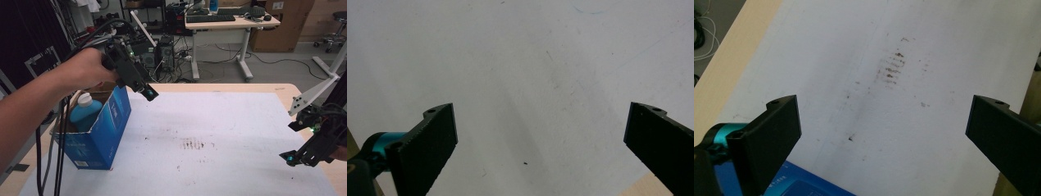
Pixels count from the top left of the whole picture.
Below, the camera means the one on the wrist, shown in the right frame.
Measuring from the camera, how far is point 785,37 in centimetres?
35.0

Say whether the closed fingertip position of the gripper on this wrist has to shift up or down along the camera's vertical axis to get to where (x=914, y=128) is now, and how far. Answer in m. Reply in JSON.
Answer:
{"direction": "down", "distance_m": 0.053}

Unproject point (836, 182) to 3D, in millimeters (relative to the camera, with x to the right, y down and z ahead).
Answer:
(-53, 146, 305)

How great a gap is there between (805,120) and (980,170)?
1.048ft

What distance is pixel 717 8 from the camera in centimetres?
94.0

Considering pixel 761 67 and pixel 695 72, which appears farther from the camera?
pixel 695 72

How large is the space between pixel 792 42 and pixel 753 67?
90mm

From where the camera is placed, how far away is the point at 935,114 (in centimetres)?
31.9

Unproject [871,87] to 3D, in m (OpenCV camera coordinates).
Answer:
(0.008, -0.019, 0.329)

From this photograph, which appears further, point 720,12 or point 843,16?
point 720,12

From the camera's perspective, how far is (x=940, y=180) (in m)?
0.30

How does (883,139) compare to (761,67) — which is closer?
(883,139)

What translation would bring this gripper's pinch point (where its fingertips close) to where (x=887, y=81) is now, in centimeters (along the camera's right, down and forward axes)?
(2.7, -3.2, 21.8)

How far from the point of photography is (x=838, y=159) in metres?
0.31

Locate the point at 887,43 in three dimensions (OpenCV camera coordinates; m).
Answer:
(0.038, -0.105, 0.342)

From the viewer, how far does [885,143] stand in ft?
1.03

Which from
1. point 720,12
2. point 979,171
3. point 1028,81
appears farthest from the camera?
point 720,12

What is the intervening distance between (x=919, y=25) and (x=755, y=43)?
332 mm

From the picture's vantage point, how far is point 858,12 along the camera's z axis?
0.35 metres

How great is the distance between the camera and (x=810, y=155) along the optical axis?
0.31m

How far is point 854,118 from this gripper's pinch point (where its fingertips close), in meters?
0.21

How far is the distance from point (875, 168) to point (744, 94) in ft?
0.92

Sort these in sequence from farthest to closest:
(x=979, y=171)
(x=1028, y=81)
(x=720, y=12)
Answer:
1. (x=720, y=12)
2. (x=1028, y=81)
3. (x=979, y=171)

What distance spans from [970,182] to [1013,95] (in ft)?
0.57

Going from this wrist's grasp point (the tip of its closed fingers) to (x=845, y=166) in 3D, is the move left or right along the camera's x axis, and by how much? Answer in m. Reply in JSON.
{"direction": "left", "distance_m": 0.049}

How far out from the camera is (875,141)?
1.031ft

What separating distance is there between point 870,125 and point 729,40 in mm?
344
